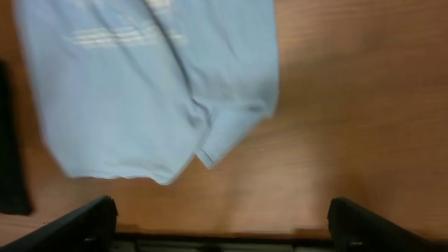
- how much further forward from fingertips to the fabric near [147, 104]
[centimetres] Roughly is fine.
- Around 28 centimetres.
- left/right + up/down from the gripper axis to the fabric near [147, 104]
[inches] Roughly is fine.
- Left 5 inches; down 2 inches.
